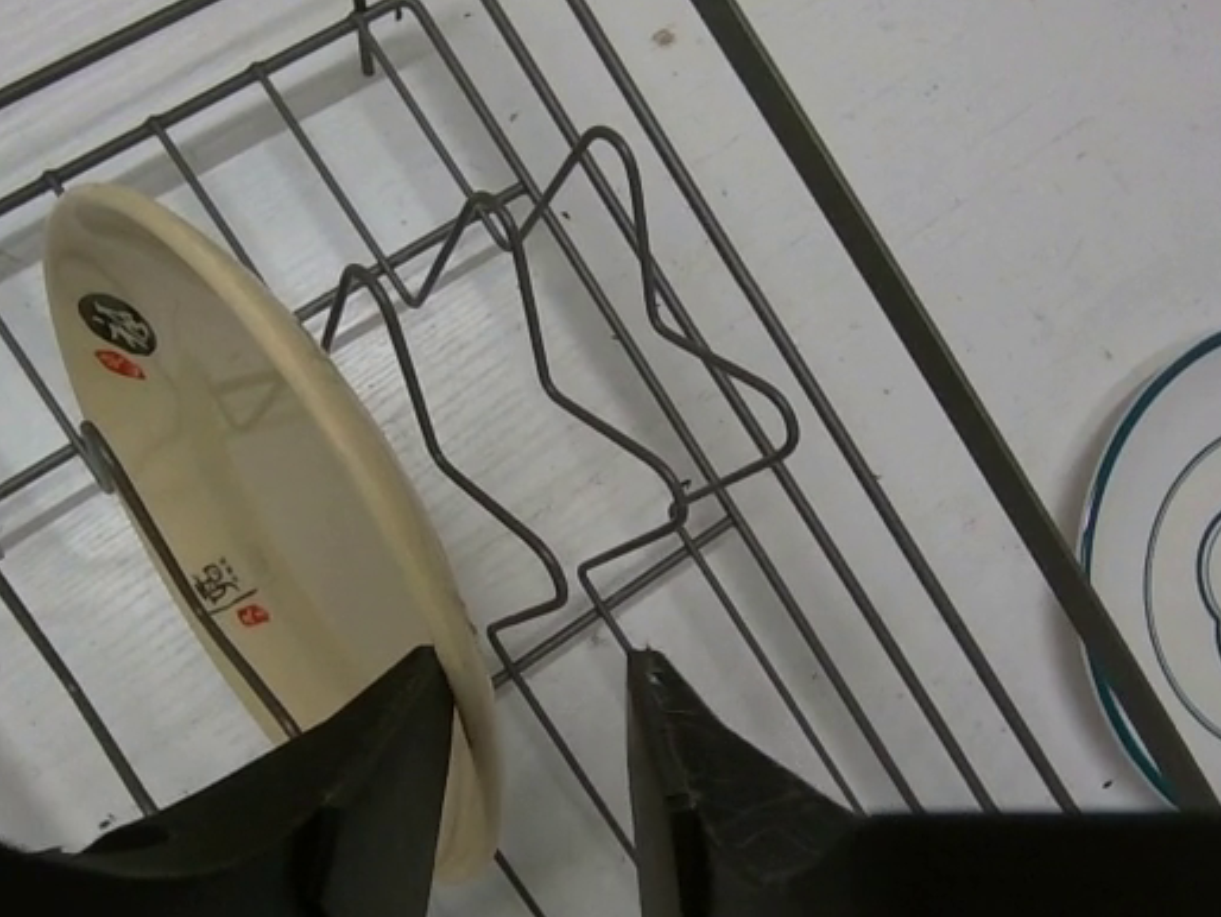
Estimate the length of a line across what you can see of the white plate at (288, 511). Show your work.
True size ~ 13.3 cm
Opposite edges: (85, 188), (495, 844)
Size in the image = sqrt((495 - 85)**2 + (844 - 188)**2) = 774 px
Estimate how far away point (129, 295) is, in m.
0.181
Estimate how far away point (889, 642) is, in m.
0.292
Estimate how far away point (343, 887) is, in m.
0.087
